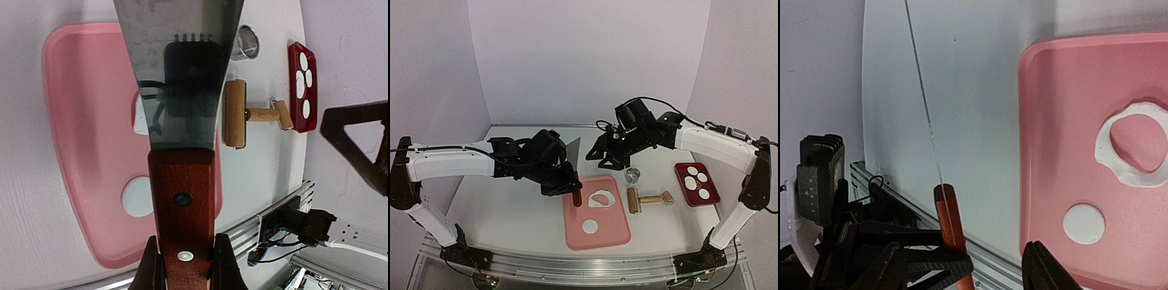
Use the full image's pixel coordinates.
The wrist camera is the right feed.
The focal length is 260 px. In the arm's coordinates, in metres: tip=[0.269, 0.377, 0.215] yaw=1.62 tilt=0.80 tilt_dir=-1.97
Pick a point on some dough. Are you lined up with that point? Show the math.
Dough: at (1142, 144)
Spot straight below the gripper: (1104, 150)
Offset right in the picture ≈ 0.039 m
Offset up in the picture ≈ 0.009 m
Picture right, in the arm's axes = (cos(yaw), sin(yaw)) = (cos(1.62), sin(1.62)) = (-0.049, 0.999)
Picture up, in the arm's axes = (-sin(yaw), cos(yaw)) = (-0.999, -0.049)
Move = offset right × picture right + offset up × picture up = 0.039 × (-0.049, 0.999) + 0.009 × (-0.999, -0.049) = (-0.011, 0.039) m
Target = tip + move = (0.269, 0.377) + (-0.011, 0.039) = (0.258, 0.416) m
Distance to move = √((-0.011)² + 0.039²) = 0.041 m
Lined up (within 0.02 m)? 0.041 ≥ 0.02, so no
